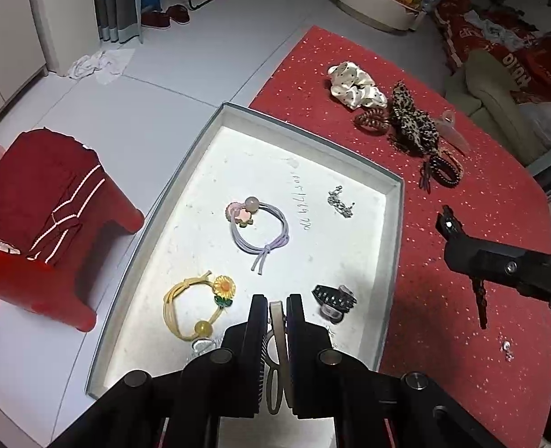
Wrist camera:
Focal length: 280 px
**Question:** Could you work out the distance between the white tray at pixel x=395, y=212 and pixel x=463, y=289 in centimetres? Number only.
**Answer:** 15.0

**Question:** How far is pixel x=183, y=360 to pixel x=212, y=14 in centimetres? Number only.
**Answer:** 182.9

**Question:** How far is pixel x=386, y=106 away from pixel x=239, y=369 in centimetres? Number only.
**Answer:** 41.9

